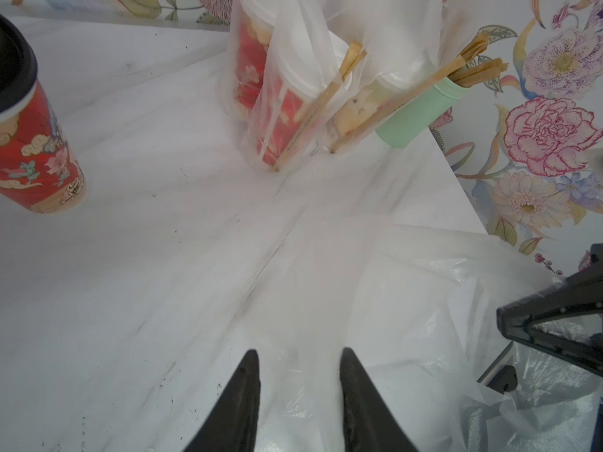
sensor-to-cup at <21, 156> distance	19 cm
point-to-point distance the surface at <238, 226>–the cup at <21, 156>	21 cm
camera-nearest of the surface at <211, 163> and the surface at <364, 170>	the surface at <211, 163>
the surface at <238, 226> distance from lens	35 cm
range to the surface at <193, 104>	39 cm
the surface at <473, 178> distance from viewpoint	62 cm
farthest of the surface at <76, 410> and the surface at <141, 48>	the surface at <141, 48>
